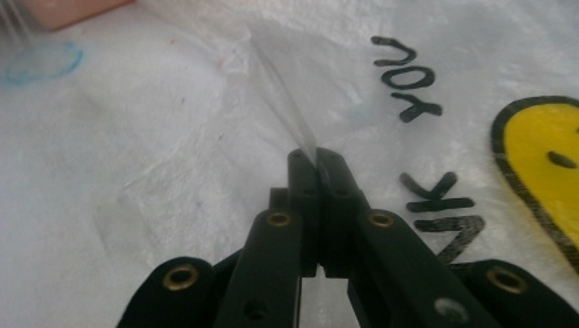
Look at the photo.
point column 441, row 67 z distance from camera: 0.17 meters
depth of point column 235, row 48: 0.20 meters
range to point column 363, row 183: 0.14 meters
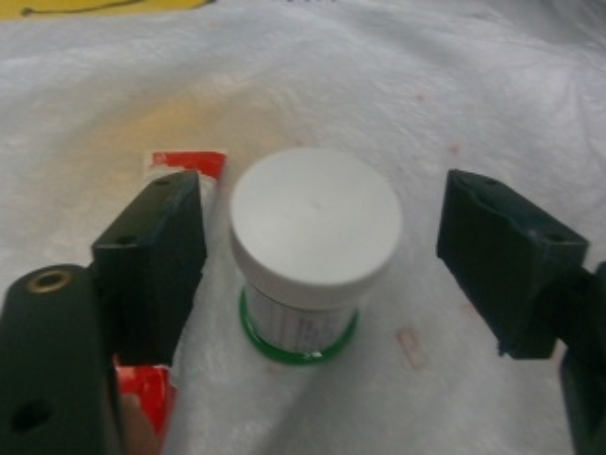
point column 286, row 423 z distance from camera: 0.12 meters
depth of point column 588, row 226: 0.16 meters
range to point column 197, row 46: 0.22 meters
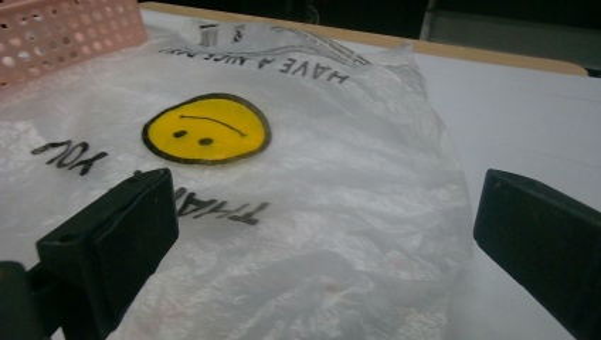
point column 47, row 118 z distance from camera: 0.29 meters
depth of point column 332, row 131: 0.26 meters
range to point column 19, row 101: 0.32 meters
